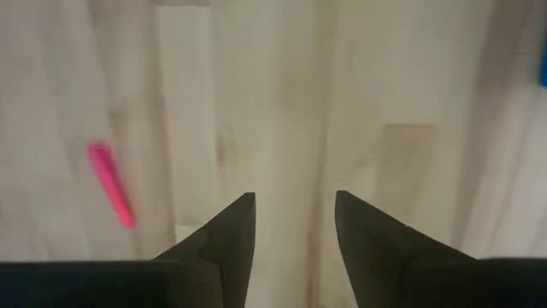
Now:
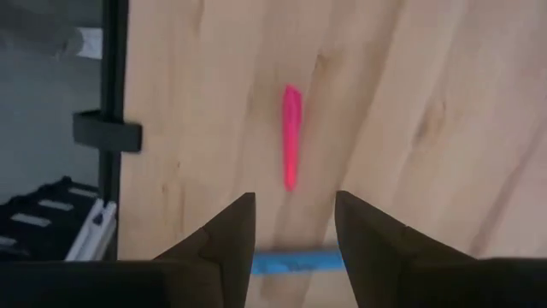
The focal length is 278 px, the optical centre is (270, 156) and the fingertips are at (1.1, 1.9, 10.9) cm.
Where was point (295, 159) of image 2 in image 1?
[122, 202]
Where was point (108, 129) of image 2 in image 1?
out of view
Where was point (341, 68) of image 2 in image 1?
[131, 117]
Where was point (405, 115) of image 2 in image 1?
[201, 144]
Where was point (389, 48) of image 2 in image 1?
[163, 91]
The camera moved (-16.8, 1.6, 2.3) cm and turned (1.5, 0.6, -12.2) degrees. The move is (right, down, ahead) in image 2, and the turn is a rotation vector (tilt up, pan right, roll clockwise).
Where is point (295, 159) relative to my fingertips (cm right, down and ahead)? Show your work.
In image 1: (122, 202)
Lens distortion: small
With the camera's turn undone = (122, 202) rotated by (-1.5, -0.6, 12.2) degrees = (111, 177)
Parallax in x = 111 - 295 = -184 px
Pixels from centre = 111 - 270 = -159 px
Depth = (focal length * move right - pixels from centre * move ahead) / parallax = (278 * (-16.8) - (-159) * 2.3) / (-184) = (-4670.4 - (-365.7)) / (-184) = -4304.7 / (-184) = 23.4 cm
Right of the camera = (x - centre x) * depth / focal length = (295 - 270) * 23.4 / 278 = 2.1 cm
Down from the camera = (y - centre y) * depth / focal length = (159 - 156) * 23.4 / 278 = 0.3 cm
Offset = (right, down, depth) - fingertips = (2.1, 0.3, 23.4) - (1.1, 1.9, 10.9) = (1.0, -1.6, 12.5) cm
Would closing now pinch that exact spot? no
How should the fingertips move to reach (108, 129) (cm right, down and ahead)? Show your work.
In image 1: out of view, so can't triangulate
Depth: about 23.4 cm
Right of the camera: about -13.8 cm
Down from the camera: about -2.3 cm
Offset = (right, down, depth) - fingertips = (-13.8, -2.3, 23.4) - (1.1, 1.9, 10.9) = (-14.9, -4.2, 12.5) cm
Would closing now pinch that exact spot? no
